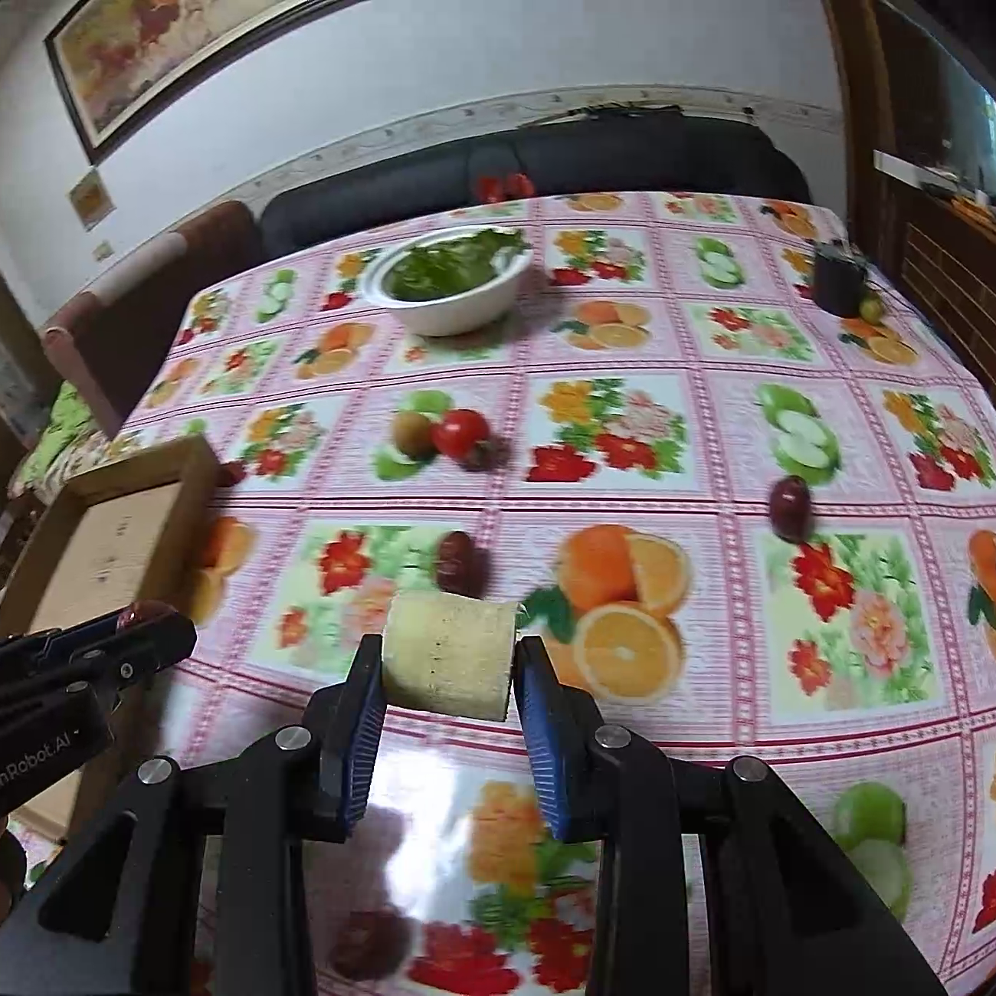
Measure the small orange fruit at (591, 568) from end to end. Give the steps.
Real size ≈ 3.5 cm
Edges: (555, 569), (631, 567)
Size in the image = √((631 - 555)² + (569 - 567)²) = 76 px
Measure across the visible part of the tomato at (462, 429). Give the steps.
Real size ≈ 3.1 cm
Edges: (440, 452), (480, 413)
Size in the image = √((480 - 440)² + (452 - 413)²) = 56 px
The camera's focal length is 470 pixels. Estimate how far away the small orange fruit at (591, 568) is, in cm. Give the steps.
Distance = focal length · real size / size in the image = 470 · 3.5 / 76 = 21.6 cm
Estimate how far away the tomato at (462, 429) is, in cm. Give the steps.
Distance = focal length · real size / size in the image = 470 · 3.1 / 56 = 26.0 cm
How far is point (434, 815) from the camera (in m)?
0.156
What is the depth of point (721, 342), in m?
0.285
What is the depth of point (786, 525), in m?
0.178
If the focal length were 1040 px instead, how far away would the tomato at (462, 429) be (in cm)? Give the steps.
Distance = focal length · real size / size in the image = 1040 · 3.1 / 56 = 57.6 cm
